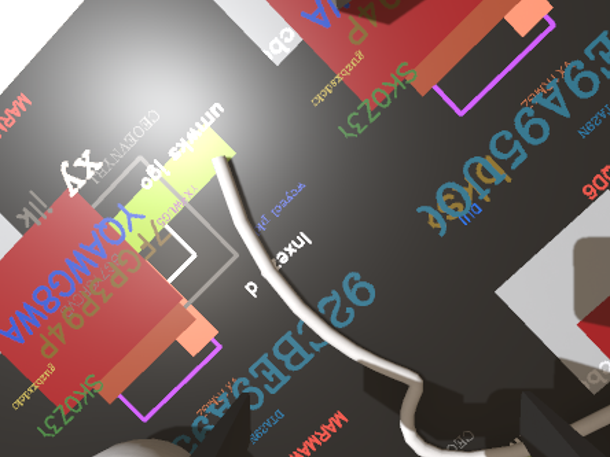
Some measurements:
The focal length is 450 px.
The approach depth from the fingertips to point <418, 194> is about 0.070 meters.
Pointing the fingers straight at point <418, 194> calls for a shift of 0.019 meters to the right and 0.066 meters up.
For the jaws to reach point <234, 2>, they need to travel 0.062 meters to the left, 0.151 meters up and 0.075 meters forward.
